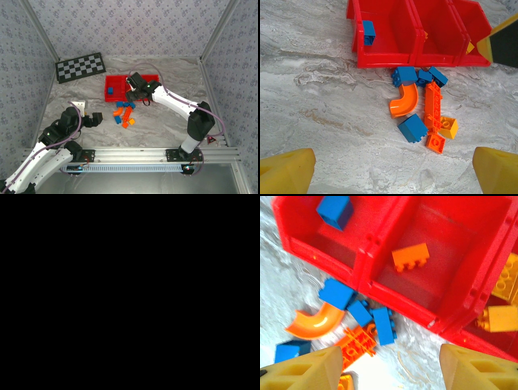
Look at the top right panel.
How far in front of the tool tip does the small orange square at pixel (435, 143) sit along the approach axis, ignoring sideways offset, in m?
0.172m.
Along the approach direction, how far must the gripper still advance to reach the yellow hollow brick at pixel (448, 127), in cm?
18.9cm.
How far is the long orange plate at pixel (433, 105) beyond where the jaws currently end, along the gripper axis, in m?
0.204m.
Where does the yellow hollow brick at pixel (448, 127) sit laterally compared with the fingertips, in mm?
110mm to the right.
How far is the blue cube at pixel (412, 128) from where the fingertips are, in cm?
18.9cm.
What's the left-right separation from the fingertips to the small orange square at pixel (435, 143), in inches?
3.3in to the right.
